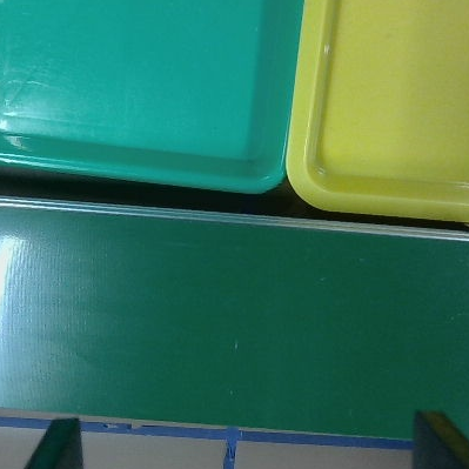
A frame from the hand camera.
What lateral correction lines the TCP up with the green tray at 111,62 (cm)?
8.0 to the left

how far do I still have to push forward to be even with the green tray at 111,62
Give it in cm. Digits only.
25.4

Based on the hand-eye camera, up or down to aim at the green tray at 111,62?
up

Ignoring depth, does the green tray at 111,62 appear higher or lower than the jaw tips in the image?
higher

